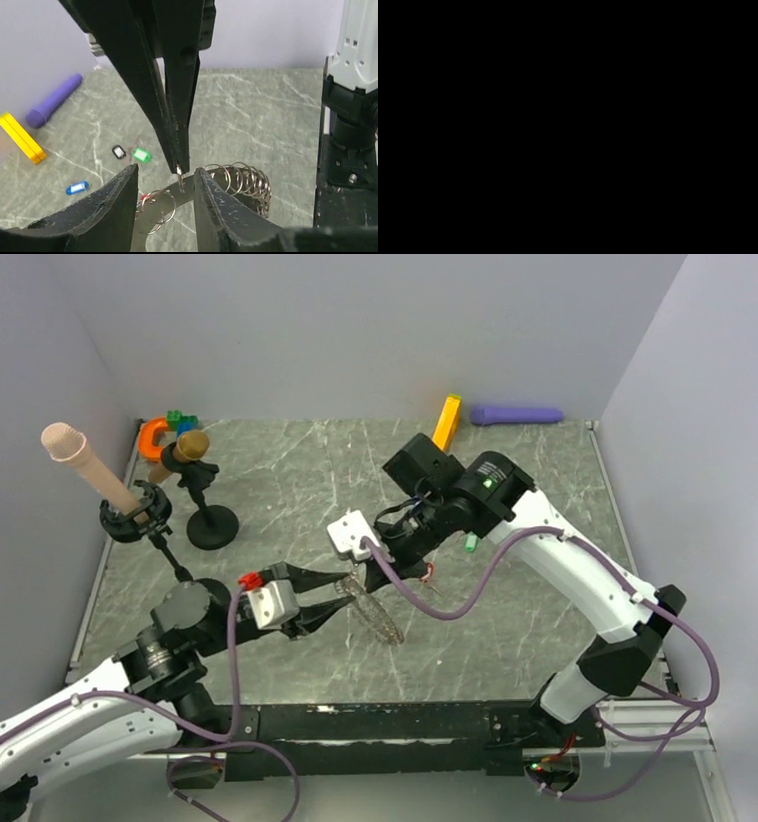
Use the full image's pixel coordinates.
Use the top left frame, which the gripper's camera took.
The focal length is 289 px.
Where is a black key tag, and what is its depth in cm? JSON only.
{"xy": [118, 152], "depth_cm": 63.2}
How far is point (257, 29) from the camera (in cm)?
70.9
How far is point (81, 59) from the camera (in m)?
0.93
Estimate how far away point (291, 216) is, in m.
0.44
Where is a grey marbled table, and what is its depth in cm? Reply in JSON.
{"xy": [268, 110], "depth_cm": 62.0}
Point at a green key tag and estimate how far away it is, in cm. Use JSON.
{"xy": [140, 154], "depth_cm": 60.6}
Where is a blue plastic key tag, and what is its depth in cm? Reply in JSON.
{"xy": [77, 187], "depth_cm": 58.1}
